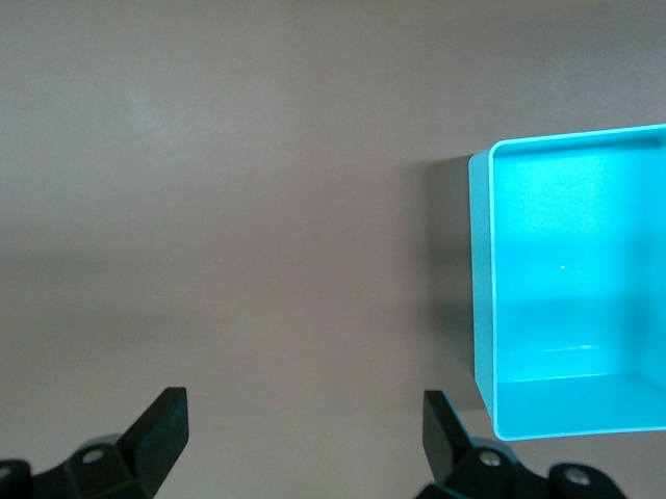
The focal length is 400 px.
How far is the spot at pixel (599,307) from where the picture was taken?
509 millimeters.
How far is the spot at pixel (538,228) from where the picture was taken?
491 millimeters.
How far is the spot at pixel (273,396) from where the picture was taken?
546 millimeters.
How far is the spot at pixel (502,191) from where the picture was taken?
484 millimeters.
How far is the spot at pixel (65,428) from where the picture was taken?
566 millimeters.
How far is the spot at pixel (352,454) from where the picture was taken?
561 millimeters.
